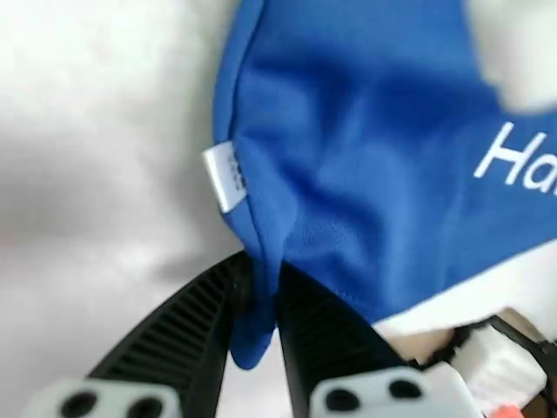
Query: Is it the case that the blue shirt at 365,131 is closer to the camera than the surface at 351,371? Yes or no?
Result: No.
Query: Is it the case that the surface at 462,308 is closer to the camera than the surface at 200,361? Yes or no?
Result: No.
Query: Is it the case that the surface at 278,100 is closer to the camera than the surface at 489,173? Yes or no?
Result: Yes.
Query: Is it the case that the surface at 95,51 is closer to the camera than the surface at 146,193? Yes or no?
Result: Yes.
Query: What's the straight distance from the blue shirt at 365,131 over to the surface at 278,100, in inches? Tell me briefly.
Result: The blue shirt at 365,131 and the surface at 278,100 are 1.1in apart.
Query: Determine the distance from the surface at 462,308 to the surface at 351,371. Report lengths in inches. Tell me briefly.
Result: The actual distance between the surface at 462,308 and the surface at 351,371 is close to 4.7in.
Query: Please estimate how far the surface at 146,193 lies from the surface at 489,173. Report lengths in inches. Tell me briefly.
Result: The real-world distance between the surface at 146,193 and the surface at 489,173 is approximately 4.5in.
